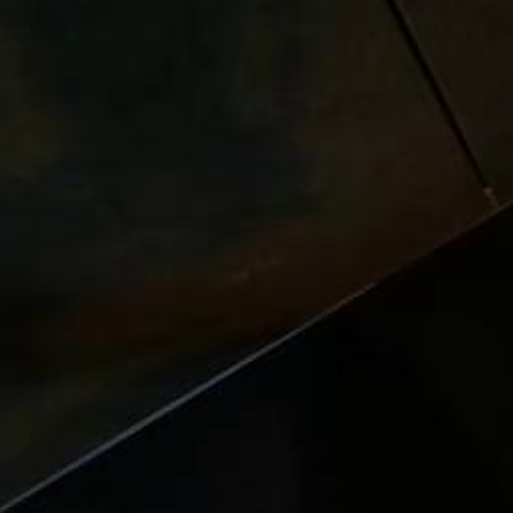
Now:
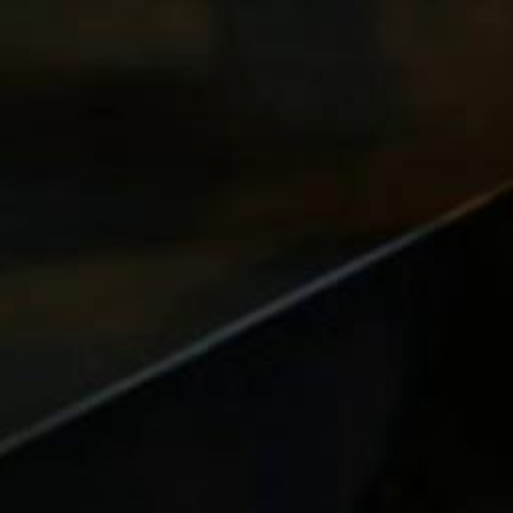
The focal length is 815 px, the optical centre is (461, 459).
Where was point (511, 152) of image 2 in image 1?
[381, 248]
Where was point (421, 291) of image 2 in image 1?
[309, 380]
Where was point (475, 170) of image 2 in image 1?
[348, 267]
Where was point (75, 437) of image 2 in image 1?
out of view
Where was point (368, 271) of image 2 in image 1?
[255, 365]
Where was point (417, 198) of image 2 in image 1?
[294, 298]
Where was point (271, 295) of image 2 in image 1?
[159, 399]
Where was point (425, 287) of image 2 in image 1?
[313, 376]
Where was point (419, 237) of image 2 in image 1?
[302, 329]
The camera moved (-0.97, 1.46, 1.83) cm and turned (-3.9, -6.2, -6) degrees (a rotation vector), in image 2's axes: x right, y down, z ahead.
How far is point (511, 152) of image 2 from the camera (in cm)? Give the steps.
Same point in image 1: (381, 248)
Lens distortion: small
Corrected for the turn = (381, 248) rotated by (3.9, 6.2, 6) degrees = (494, 186)
Parallax in y = 186 - 152 = 34 px
Pixels from centre = 186 - 459 = -273 px
Depth = (focal length * move down - pixels from centre * move ahead) / parallax = (815 * 1.46 - (-273) * 1.83) / 34 = (1189.9 - (-499.59)) / 34 = 1689.49 / 34 = 49.7 cm
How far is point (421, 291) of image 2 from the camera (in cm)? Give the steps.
Same point in image 1: (309, 380)
Lens distortion: small
Corrected for the turn = (309, 380) rotated by (3.9, 6.2, 6) degrees = (410, 314)
Parallax in y = 314 - 291 = 23 px
Pixels from centre = 314 - 459 = -145 px
Depth = (focal length * move down - pixels from centre * move ahead) / parallax = (815 * 1.46 - (-145) * 1.83) / 23 = (1189.9 - (-265.35)) / 23 = 1455.25 / 23 = 63.3 cm
